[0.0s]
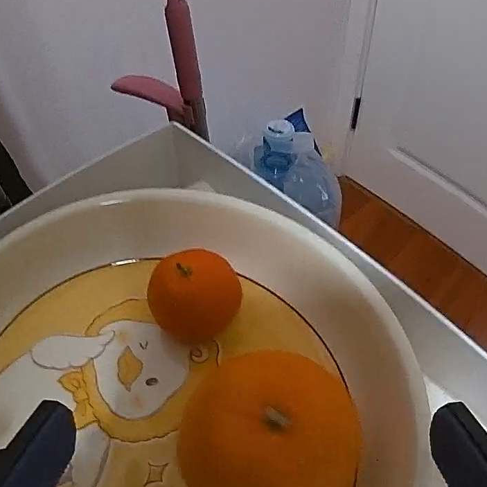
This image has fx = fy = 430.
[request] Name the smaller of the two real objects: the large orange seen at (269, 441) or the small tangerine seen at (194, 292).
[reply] the small tangerine
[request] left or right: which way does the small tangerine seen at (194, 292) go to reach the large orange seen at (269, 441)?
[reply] right
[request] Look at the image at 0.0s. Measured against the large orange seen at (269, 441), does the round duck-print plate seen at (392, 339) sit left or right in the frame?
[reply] right
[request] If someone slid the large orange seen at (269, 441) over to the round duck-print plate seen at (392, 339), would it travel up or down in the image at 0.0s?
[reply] up
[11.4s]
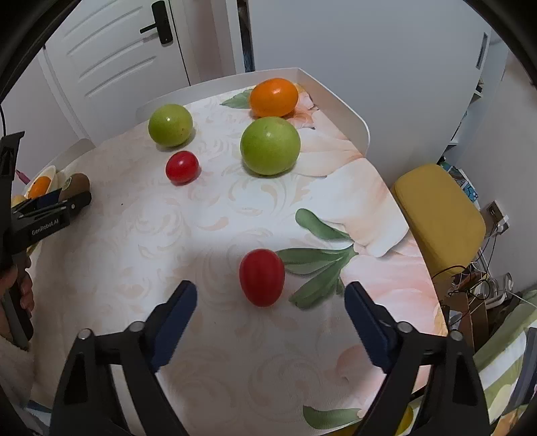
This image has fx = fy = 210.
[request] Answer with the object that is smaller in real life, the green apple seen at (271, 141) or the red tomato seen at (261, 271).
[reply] the red tomato
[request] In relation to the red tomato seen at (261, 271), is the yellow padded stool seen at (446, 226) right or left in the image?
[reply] right
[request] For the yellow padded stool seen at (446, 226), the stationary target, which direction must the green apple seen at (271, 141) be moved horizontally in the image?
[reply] right
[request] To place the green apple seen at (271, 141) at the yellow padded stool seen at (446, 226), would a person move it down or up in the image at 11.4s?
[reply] down
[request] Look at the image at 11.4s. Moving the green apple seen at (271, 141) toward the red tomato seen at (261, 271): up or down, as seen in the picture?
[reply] down
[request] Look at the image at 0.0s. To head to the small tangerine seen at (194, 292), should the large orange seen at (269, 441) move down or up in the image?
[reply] up
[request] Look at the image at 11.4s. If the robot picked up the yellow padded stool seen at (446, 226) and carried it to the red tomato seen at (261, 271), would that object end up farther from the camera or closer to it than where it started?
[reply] closer
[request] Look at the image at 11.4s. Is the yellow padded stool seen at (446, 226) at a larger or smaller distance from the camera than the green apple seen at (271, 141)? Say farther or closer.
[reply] farther
